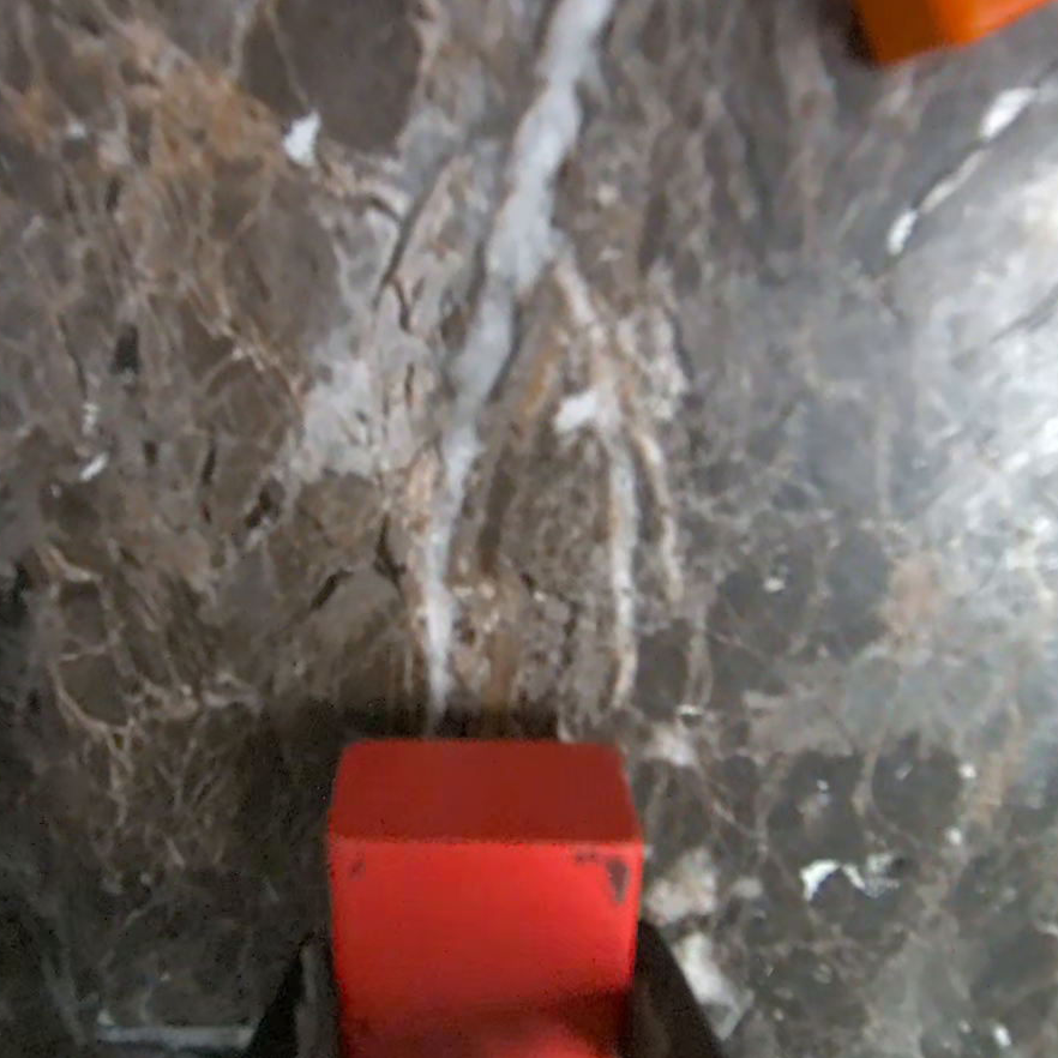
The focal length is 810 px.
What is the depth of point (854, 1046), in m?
0.108
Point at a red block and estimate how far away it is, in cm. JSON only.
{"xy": [485, 839], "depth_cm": 7.4}
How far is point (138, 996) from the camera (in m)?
0.113
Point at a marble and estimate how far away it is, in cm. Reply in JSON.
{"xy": [941, 449], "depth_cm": 8.3}
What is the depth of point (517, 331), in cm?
8.2
